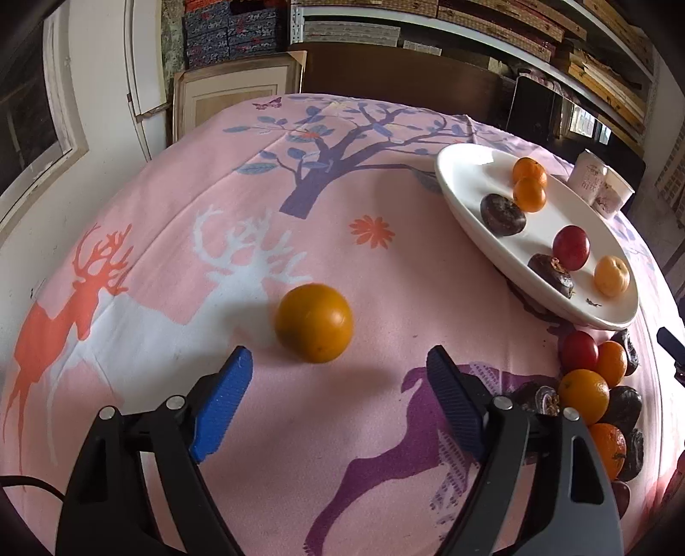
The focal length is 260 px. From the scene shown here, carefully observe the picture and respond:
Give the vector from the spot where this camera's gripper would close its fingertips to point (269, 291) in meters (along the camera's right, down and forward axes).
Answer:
(-0.040, -0.029, 0.019)

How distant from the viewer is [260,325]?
136mm

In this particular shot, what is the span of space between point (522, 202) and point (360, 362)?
0.226 meters

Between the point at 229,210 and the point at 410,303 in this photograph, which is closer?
the point at 410,303

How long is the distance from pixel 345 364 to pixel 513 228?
166 mm

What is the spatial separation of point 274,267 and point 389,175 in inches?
5.99

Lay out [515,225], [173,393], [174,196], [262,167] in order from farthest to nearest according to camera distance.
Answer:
[262,167], [174,196], [515,225], [173,393]

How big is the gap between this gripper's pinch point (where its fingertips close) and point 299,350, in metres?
0.032

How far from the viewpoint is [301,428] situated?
0.105 m

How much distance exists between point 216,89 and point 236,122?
86.5 cm

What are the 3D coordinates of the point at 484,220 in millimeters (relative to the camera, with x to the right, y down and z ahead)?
(119, -50, 189)

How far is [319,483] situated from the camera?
8.9cm

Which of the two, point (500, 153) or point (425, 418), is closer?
point (425, 418)

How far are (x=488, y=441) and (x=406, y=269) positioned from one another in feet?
0.399

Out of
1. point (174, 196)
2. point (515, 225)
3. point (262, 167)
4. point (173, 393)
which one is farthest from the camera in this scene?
point (262, 167)

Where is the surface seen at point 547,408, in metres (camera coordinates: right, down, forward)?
(0.105, 0.064, 0.089)

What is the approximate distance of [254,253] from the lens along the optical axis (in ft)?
0.545

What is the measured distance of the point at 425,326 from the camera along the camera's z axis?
0.463 feet

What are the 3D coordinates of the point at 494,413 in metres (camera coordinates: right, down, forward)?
(0.047, 0.040, 0.062)

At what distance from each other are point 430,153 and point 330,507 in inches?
14.14

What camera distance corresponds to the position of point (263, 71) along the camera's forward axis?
0.786m

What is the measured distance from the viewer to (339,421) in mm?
108

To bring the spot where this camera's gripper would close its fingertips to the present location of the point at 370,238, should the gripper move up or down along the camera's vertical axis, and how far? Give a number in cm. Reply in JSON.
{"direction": "up", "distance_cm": 6.5}

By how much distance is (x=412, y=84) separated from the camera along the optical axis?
800 millimetres

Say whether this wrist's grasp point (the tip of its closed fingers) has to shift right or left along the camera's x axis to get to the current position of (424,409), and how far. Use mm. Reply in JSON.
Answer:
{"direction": "right", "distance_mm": 42}

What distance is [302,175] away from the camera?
0.756 ft

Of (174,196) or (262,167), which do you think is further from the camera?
(262,167)
